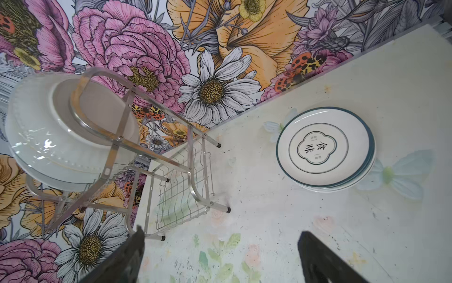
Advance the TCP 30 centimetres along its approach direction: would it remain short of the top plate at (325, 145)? no
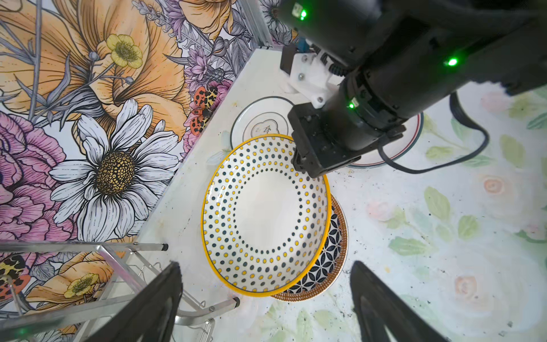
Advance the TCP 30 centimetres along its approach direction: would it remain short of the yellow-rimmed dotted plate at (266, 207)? no
